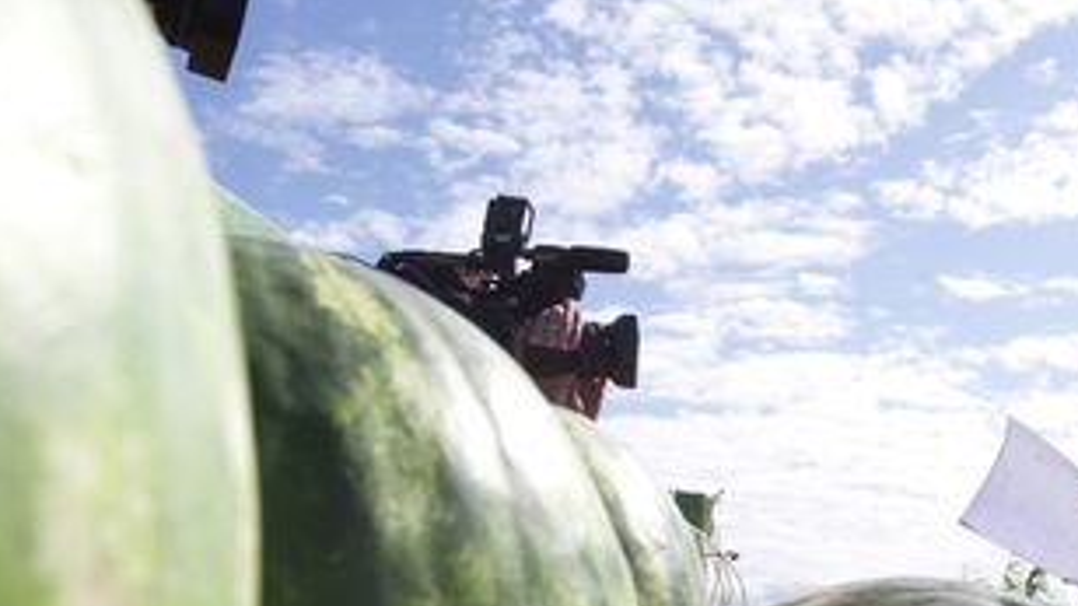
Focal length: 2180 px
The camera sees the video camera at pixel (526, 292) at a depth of 249.4 centimeters.
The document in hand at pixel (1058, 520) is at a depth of 222.1 centimeters.
